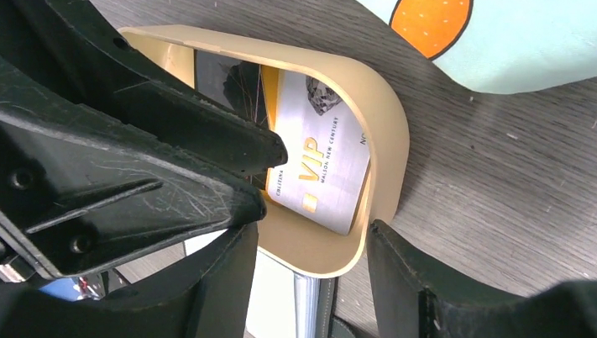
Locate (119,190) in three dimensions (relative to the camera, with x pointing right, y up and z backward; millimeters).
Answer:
(-60, -7, -124)

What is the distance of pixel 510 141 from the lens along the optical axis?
0.14 m

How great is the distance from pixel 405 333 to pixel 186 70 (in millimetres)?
202

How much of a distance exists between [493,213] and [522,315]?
128 mm

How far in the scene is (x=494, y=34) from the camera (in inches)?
4.60

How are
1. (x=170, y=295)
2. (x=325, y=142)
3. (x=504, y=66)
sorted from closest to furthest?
(x=170, y=295) → (x=504, y=66) → (x=325, y=142)

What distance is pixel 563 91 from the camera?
124mm

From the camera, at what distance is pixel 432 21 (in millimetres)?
135

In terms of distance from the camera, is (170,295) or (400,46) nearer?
(170,295)

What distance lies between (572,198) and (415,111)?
0.232 ft

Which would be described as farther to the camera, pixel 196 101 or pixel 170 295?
pixel 196 101

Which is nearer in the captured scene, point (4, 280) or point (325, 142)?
point (4, 280)

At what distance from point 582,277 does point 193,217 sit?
16.0cm

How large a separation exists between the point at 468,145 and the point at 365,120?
0.05 metres

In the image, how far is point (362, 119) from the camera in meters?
0.14

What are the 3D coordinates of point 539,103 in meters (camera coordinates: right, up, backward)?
(0.089, 0.024, -0.130)

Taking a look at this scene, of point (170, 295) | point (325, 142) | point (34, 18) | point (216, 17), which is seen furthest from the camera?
point (216, 17)

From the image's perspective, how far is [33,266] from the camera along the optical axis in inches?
5.27

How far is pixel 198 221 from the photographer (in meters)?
0.13

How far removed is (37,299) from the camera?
0.126 ft

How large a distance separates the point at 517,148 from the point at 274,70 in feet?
0.39

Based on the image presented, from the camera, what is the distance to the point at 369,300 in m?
0.22

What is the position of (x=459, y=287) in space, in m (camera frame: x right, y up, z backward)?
(0.034, -0.025, -0.074)
